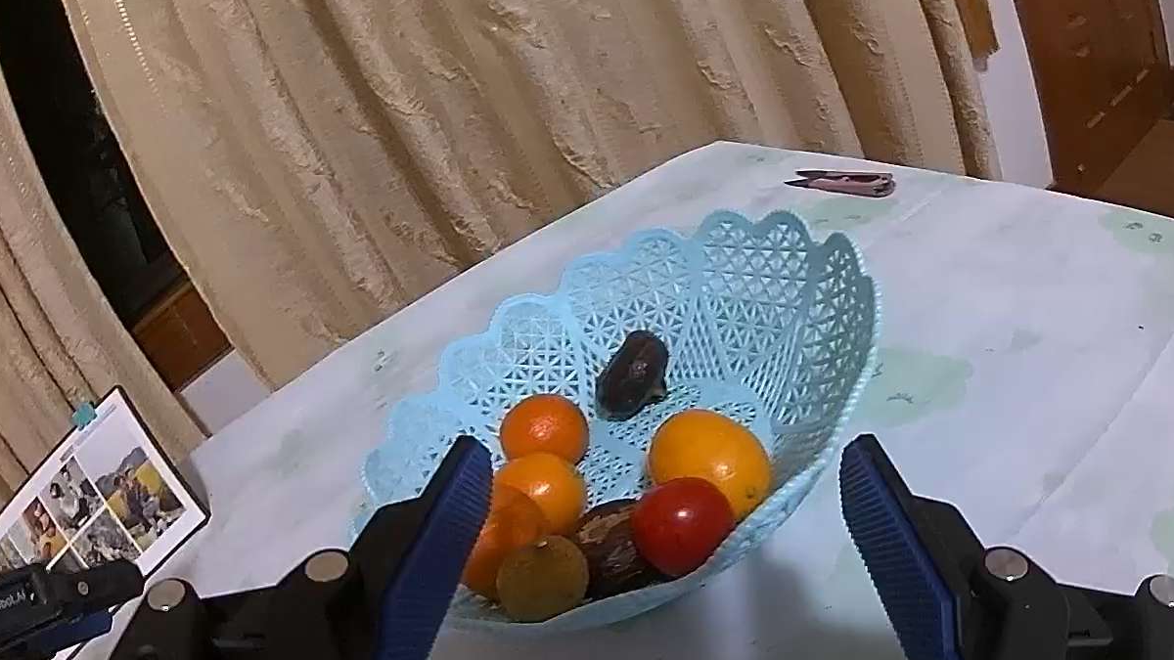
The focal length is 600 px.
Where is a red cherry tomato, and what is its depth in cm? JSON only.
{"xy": [680, 522], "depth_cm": 15.7}
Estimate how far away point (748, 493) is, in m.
0.178
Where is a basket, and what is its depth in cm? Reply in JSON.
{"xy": [767, 319], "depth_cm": 26.0}
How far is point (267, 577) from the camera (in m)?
0.278
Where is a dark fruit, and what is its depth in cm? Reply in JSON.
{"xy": [631, 381], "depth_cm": 25.7}
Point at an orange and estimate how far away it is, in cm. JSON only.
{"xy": [539, 425], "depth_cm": 24.2}
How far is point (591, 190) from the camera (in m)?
0.732
